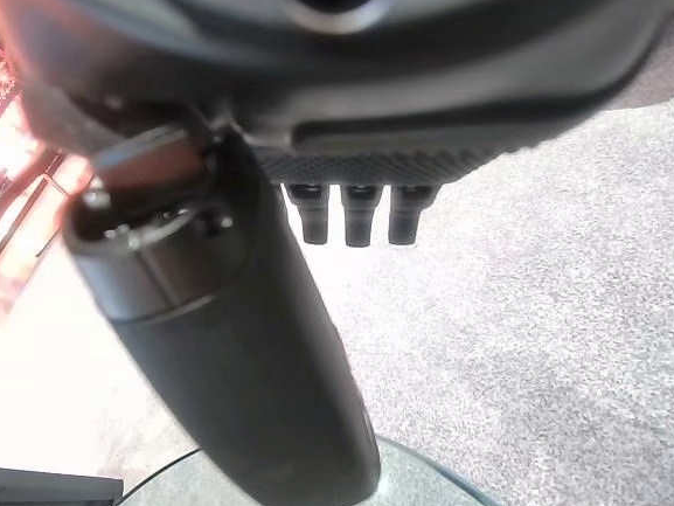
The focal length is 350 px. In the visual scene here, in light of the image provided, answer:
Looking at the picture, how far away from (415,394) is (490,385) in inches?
4.35

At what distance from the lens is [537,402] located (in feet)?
1.45

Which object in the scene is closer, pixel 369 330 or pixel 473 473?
pixel 473 473

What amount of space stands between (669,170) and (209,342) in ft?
2.09

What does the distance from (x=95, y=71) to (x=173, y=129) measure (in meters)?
0.01

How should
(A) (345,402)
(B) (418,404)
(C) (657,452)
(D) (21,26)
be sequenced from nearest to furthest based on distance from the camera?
(D) (21,26)
(A) (345,402)
(C) (657,452)
(B) (418,404)

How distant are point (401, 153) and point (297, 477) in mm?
70

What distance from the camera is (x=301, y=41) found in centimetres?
4.7

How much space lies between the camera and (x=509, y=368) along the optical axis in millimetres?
476

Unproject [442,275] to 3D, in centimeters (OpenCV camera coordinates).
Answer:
(18.0, 3.8, 60.4)

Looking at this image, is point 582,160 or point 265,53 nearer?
point 265,53

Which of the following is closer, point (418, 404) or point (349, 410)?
point (349, 410)

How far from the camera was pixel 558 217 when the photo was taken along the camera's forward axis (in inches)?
21.00

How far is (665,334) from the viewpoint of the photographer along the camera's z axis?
39.6 centimetres

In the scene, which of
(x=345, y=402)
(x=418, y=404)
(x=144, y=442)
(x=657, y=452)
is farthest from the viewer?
(x=144, y=442)

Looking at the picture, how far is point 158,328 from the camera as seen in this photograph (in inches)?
2.07

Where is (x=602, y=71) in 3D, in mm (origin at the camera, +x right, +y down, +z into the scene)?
(39, -27, 53)

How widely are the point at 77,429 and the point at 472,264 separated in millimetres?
1240

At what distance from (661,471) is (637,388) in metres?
0.08

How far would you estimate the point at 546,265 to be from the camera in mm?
510

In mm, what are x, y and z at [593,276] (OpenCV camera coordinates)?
(336, 31, 466)

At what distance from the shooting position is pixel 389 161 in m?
0.08

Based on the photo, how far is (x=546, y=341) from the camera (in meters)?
0.47
